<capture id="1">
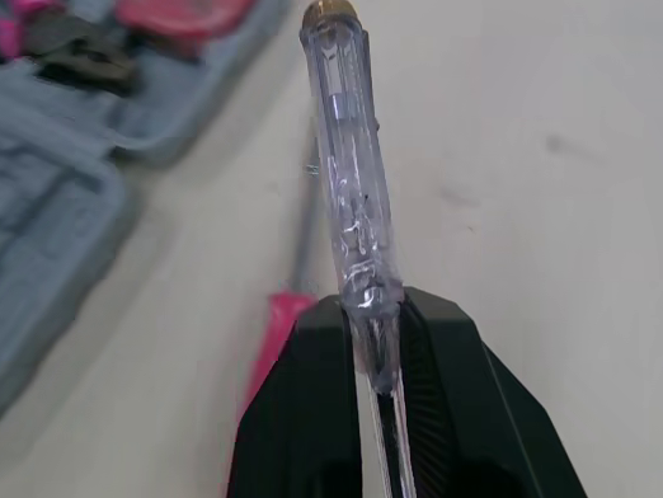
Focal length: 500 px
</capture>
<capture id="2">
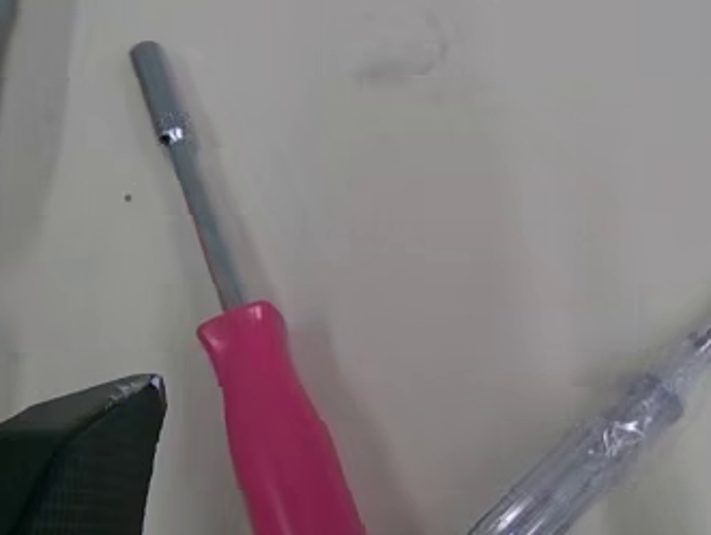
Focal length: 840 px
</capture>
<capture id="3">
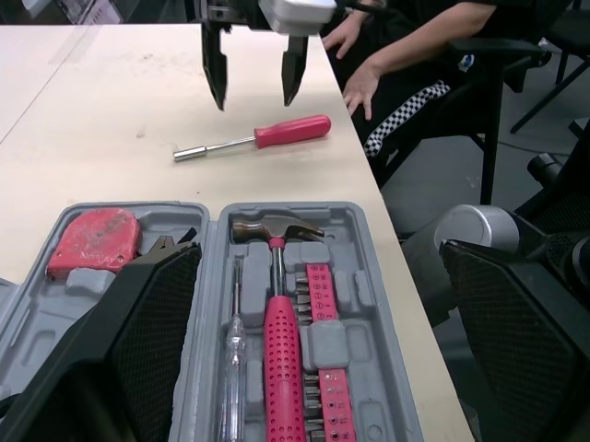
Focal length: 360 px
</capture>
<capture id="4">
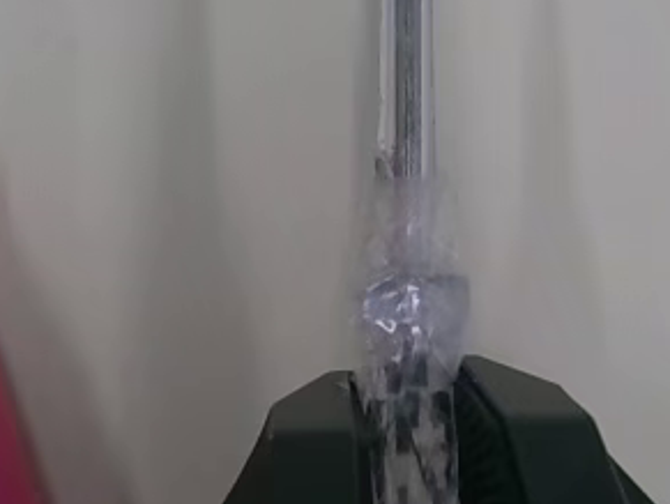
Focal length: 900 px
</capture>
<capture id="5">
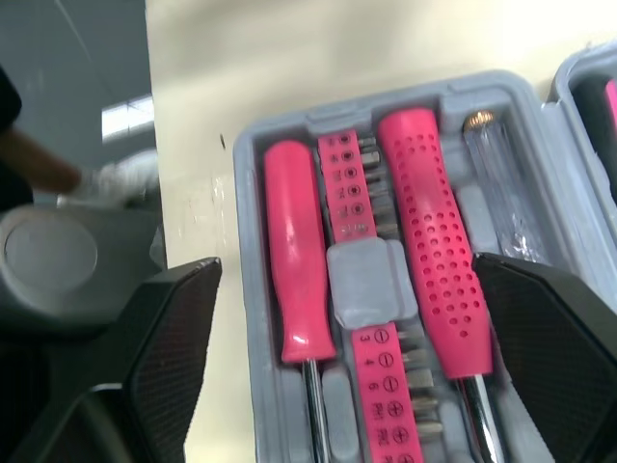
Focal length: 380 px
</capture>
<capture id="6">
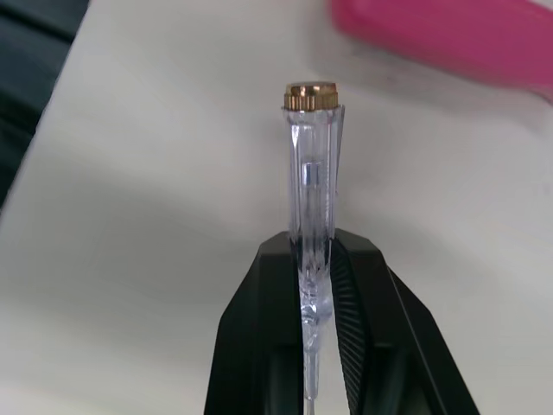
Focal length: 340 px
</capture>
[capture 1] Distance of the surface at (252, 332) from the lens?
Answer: Roughly 19.1 centimetres.
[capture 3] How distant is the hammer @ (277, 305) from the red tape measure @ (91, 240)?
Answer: Approximately 14.8 centimetres.
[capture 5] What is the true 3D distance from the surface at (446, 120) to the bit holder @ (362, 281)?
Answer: ~7.5 centimetres
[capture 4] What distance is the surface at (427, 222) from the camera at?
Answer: Roughly 13.1 centimetres.
